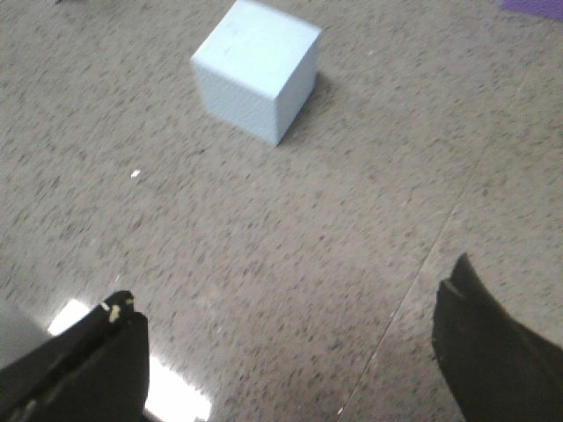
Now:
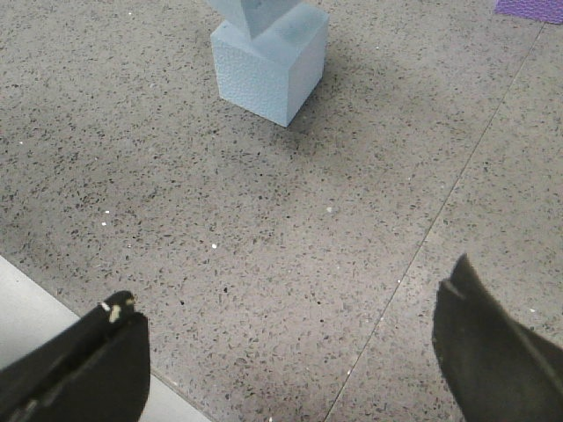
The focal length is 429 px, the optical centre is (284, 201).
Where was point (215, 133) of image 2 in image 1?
[202, 153]
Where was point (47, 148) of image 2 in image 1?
[27, 172]
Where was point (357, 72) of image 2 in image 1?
[352, 81]
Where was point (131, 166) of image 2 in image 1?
[116, 191]
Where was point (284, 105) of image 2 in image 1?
[273, 128]
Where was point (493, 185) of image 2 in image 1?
[492, 210]
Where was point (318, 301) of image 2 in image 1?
[309, 340]
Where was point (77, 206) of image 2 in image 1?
[62, 235]
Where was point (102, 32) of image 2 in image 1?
[80, 37]
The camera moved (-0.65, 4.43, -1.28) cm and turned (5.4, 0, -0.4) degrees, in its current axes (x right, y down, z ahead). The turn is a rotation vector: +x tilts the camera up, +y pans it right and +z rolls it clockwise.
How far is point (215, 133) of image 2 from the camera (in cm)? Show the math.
Same point in image 1: (202, 153)
Lens distortion: small
With the camera's turn undone = (202, 153) rotated by (-5.4, 0, 0.4) degrees = (203, 193)
Disparity in y = 193 - 133 = 60 px
Pixels from centre = 193 - 201 = -8 px
Depth = (focal length · move down - pixels from centre · move ahead) / disparity = (429 · 4.43 - (-8) · (-1.28)) / 60 = (1900.47 - 10.24) / 60 = 1890.23 / 60 = 31.5 cm
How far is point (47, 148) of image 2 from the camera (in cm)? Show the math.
Same point in image 1: (27, 172)
Lens distortion: small
With the camera's turn undone = (27, 172) rotated by (-5.4, 0, 0.4) degrees = (28, 211)
Disparity in y = 211 - 148 = 63 px
Pixels from centre = 211 - 201 = 10 px
Depth = (focal length · move down - pixels from centre · move ahead) / disparity = (429 · 4.43 - 10 · (-1.28)) / 63 = (1900.47 - (-12.8)) / 63 = 1913.27 / 63 = 30.4 cm
